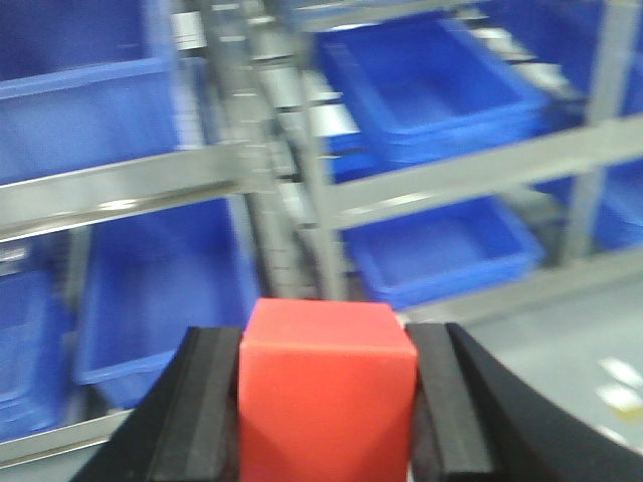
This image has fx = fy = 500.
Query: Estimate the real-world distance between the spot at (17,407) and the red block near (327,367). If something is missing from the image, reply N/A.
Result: roughly 114.8 cm
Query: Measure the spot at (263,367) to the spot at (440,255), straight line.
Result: roughly 130.4 cm
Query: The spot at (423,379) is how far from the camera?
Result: roughly 10.5 cm
